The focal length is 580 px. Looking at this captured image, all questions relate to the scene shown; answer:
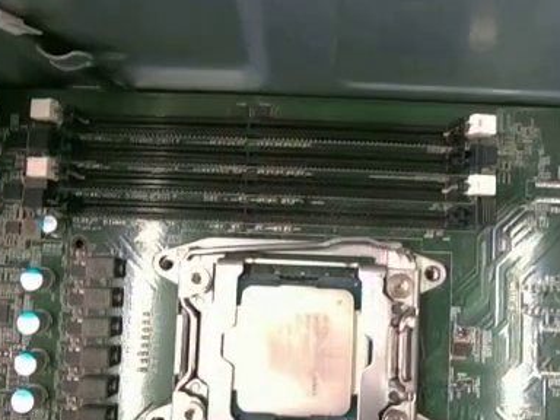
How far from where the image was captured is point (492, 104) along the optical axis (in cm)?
21.2

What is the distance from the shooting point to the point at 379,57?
184 millimetres

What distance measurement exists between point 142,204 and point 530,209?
138mm

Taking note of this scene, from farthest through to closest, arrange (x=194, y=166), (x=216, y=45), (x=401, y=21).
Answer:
(x=194, y=166)
(x=216, y=45)
(x=401, y=21)

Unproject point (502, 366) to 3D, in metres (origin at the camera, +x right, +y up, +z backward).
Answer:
(0.078, -0.055, -0.196)

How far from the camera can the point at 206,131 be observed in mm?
209

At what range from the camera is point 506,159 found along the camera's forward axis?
8.16 inches

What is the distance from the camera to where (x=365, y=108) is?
0.686ft

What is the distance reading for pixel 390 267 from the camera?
0.652ft

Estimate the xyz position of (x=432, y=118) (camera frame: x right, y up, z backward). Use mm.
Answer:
(55, 32, -207)

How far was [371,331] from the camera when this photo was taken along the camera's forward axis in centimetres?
19.3

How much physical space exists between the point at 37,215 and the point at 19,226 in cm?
1.1

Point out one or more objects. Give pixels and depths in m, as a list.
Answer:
- cpu cover (404, 334): 0.193 m
- green motherboard (540, 362): 0.196 m

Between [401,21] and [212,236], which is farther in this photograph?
[212,236]

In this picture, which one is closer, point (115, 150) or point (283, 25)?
point (283, 25)

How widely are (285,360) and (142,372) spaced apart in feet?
0.167

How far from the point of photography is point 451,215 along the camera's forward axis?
197 millimetres

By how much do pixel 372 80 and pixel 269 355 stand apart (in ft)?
0.330
